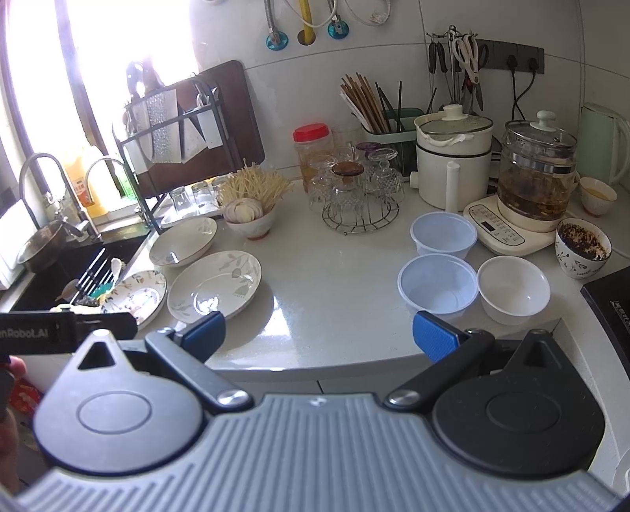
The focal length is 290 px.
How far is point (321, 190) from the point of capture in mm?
574

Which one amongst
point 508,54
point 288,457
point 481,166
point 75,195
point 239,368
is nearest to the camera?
point 288,457

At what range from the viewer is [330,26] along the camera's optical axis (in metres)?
0.569

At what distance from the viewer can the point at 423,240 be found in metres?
0.496

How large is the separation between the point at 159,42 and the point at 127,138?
0.307 m

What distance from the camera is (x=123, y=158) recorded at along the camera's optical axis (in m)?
0.600

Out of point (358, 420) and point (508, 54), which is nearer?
point (358, 420)

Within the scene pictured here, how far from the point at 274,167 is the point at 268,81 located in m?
0.248

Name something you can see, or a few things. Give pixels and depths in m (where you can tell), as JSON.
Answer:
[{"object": "small white bowl", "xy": [513, 288], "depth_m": 0.375}, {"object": "patterned bowl", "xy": [583, 250]}]

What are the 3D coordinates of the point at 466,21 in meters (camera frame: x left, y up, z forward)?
(-0.397, 0.588, 0.536)

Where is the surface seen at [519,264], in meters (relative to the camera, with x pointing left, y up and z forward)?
(-0.306, -0.037, 0.367)

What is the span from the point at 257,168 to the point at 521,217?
1.833 ft

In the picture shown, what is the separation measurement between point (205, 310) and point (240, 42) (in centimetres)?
64.5

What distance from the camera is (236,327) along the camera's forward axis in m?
0.433

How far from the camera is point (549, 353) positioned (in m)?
0.063

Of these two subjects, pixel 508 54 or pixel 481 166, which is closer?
pixel 481 166

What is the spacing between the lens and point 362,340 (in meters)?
0.376

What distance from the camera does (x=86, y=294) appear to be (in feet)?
2.215
